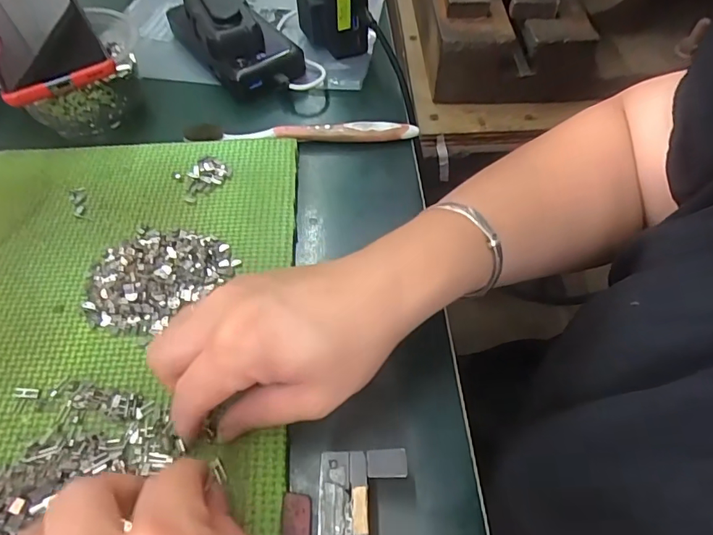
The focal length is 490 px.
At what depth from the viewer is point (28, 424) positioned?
25.2 centimetres

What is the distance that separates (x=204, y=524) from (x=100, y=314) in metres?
0.181

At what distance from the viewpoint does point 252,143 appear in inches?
14.92

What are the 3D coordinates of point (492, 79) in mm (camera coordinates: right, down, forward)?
(114, -158, 407)

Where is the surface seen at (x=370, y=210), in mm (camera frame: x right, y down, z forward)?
(10, -42, 353)

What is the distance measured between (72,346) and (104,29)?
28.5 centimetres

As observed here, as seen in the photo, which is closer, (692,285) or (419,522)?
(692,285)

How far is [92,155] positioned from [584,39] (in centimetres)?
39.8

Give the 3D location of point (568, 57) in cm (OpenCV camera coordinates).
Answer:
(17.3, -17.2, 39.7)

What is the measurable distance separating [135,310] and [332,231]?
0.134m

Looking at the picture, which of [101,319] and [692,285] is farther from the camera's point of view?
[101,319]

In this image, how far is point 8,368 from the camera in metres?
0.272

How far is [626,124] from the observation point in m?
0.278

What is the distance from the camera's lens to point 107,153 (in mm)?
379

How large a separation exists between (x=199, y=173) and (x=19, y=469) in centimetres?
21.0

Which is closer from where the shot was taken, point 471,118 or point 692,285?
point 692,285

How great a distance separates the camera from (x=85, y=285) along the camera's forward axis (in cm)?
30.0

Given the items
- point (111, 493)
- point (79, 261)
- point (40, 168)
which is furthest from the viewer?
point (40, 168)

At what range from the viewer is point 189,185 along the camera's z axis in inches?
13.78

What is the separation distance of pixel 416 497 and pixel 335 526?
2.09 inches

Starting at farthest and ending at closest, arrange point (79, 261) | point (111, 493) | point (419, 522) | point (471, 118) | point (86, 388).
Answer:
point (471, 118), point (79, 261), point (86, 388), point (419, 522), point (111, 493)

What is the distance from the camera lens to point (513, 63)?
0.403 metres

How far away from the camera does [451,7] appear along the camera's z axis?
0.396 meters
